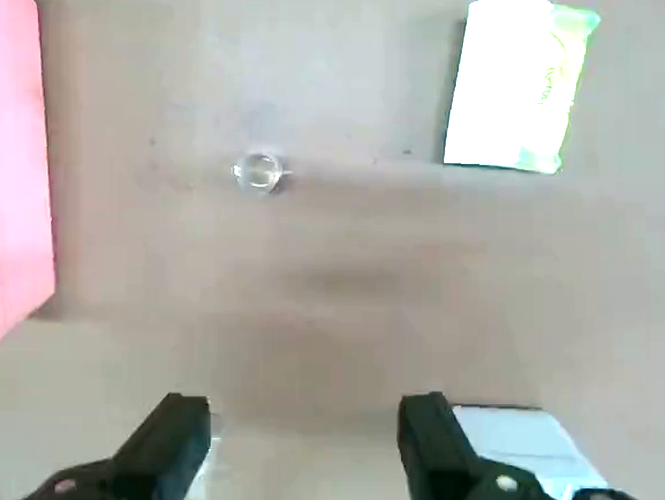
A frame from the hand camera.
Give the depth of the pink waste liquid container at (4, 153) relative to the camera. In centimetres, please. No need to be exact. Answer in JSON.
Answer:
{"estimate_cm": 39}
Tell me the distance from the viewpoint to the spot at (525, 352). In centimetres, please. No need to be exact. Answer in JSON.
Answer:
{"estimate_cm": 50}
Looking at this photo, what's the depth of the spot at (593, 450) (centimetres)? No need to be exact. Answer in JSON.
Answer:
{"estimate_cm": 53}
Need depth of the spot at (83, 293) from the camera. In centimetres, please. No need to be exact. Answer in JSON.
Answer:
{"estimate_cm": 50}
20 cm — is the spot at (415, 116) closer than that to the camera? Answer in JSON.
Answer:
{"estimate": false}
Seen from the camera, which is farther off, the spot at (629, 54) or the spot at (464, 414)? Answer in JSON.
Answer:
{"estimate": "spot at (464, 414)"}
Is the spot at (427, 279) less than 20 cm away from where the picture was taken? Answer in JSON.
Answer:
{"estimate": false}
